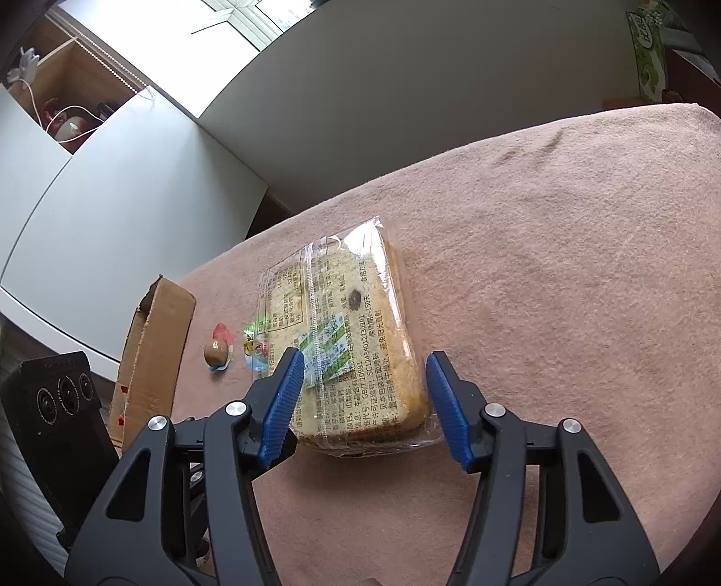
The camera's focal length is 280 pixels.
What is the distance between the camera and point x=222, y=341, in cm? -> 23.3
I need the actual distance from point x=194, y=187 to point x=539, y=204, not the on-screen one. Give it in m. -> 0.710
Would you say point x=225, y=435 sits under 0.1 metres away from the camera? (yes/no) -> Yes.
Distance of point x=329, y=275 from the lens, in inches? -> 5.4
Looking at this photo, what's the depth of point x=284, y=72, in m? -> 0.467
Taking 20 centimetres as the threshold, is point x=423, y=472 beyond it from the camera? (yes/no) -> No.
